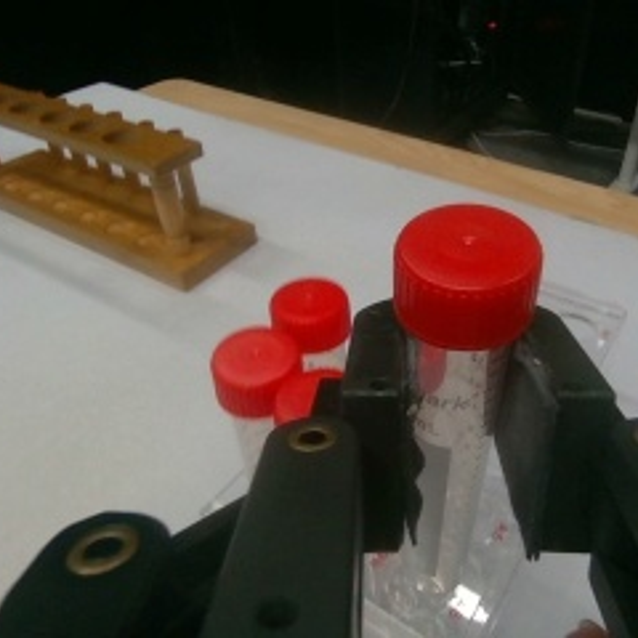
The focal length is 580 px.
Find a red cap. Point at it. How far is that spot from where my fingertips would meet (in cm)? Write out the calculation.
Where the fingertips would meet: pixel (441, 351), depth: about 11.2 cm
Red cap: pixel (256, 357), depth: about 13.4 cm
Forward = object depth - fingertip depth = 13.4 - 11.2 = 2.2 cm
Right of the fingertips: about -4.1 cm
Down from the fingertips: about 0.3 cm
Total distance = sqrt(forward^2 + right^2 + down^2) = sqrt(2.2^2 + (-4.1)^2 + 0.3^2) = 4.7 cm
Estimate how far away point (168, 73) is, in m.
1.55
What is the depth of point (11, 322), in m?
0.34
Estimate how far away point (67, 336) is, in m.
0.33
